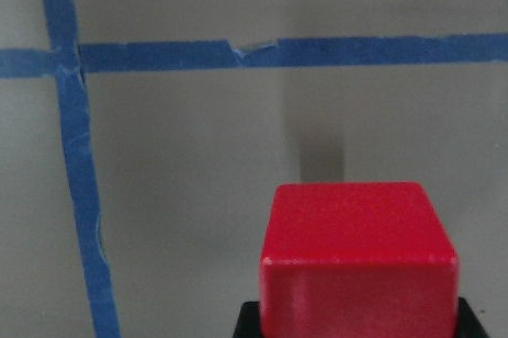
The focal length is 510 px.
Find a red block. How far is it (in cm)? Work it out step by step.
Location: (359, 260)
Endpoints: (261, 294), (455, 294)
Size in the image = 455 - 261 = 194 px
Real size ≈ 4.9 cm
Depth = focal length · real size / size in the image = 510 · 4.9 / 194 = 12.9 cm
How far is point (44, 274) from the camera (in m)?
0.197
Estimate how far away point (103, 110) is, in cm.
17.8
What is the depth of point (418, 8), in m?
0.173
